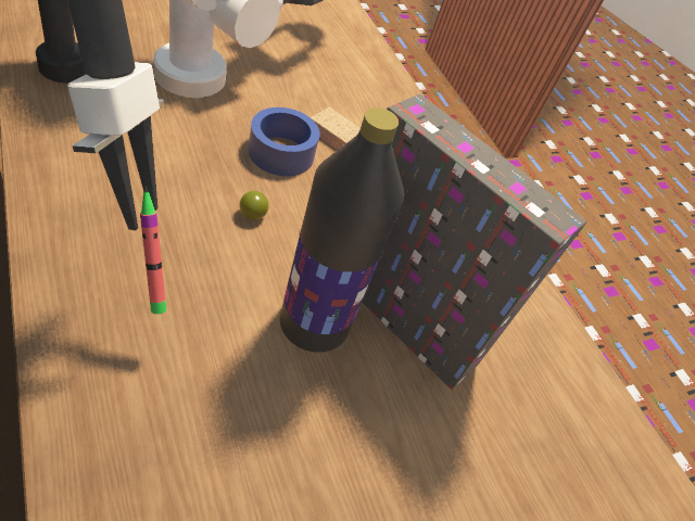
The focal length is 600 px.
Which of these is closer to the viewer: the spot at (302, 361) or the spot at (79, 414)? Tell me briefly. The spot at (79, 414) is nearer.
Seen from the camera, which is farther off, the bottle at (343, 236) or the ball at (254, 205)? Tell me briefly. My answer is the ball.
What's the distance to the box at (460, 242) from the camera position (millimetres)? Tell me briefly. The box at (460, 242) sits about 607 millimeters away.
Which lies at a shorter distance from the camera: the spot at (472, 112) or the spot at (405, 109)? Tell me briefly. The spot at (405, 109).
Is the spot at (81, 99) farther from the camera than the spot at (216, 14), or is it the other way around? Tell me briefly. That's the spot at (216, 14).
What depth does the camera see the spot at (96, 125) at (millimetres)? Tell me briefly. 491 millimeters.
